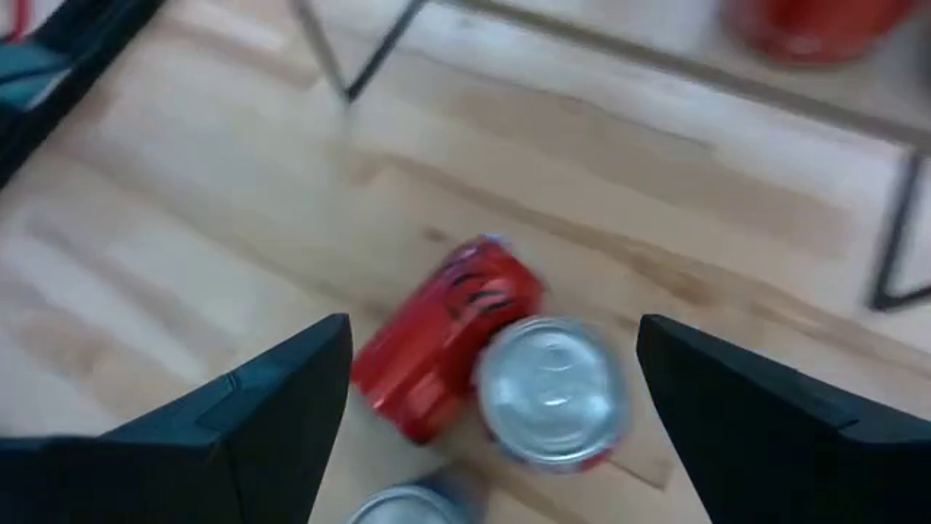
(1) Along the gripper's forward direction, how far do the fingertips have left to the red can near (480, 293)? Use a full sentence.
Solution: Only counting the approach direction, the red can near (480, 293) is forward of the fingertip plane by 142 mm.
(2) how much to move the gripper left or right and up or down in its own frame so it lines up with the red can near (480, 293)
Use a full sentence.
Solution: The in-plane displacement from the gripper axis to the red can near (480, 293) amounts to 2 mm to the left and 53 mm down.
